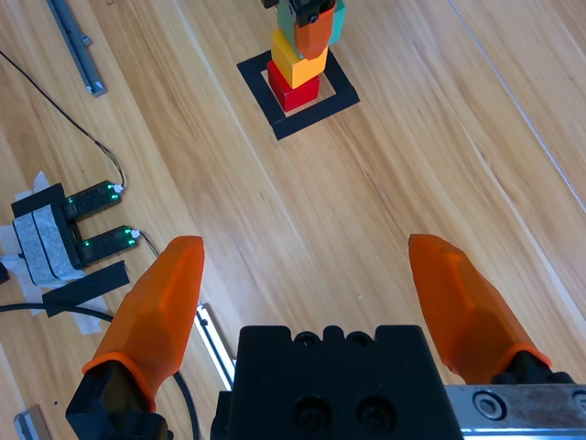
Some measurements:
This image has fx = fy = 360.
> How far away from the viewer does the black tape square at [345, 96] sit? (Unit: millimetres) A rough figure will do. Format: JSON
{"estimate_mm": 397}
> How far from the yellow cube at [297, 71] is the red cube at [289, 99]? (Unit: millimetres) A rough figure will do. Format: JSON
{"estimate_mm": 46}
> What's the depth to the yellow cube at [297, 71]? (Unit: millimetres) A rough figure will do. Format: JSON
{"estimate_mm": 328}
